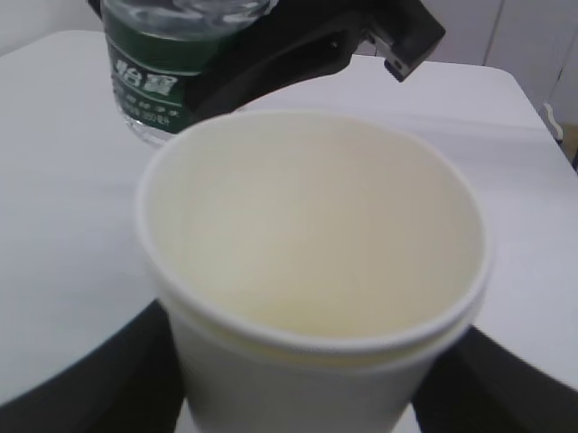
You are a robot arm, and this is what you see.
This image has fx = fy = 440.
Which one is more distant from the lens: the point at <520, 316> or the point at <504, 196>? The point at <504, 196>
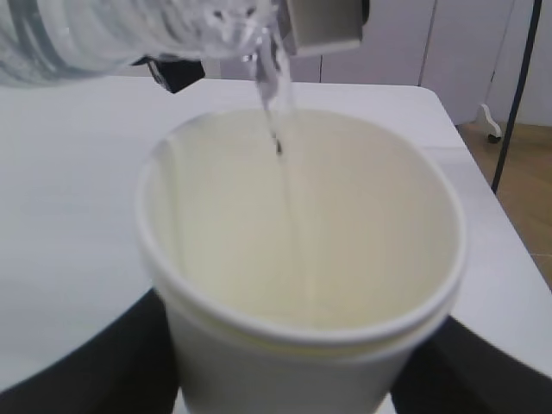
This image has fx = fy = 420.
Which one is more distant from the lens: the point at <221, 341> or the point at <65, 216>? The point at <65, 216>
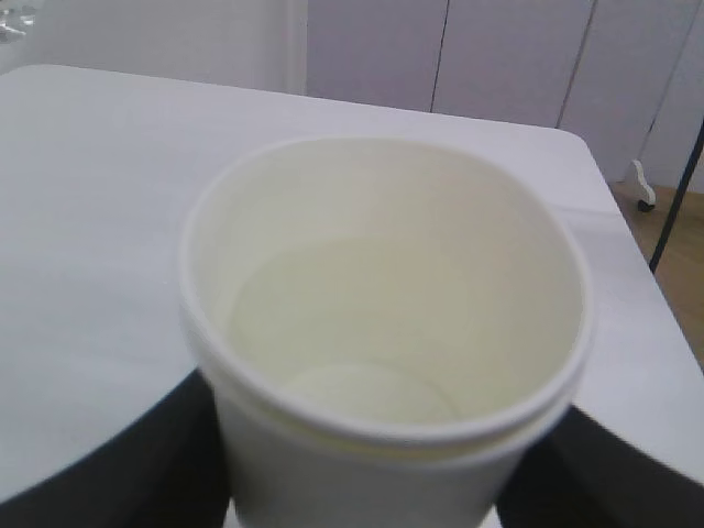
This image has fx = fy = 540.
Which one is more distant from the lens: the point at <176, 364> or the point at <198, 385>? The point at <176, 364>
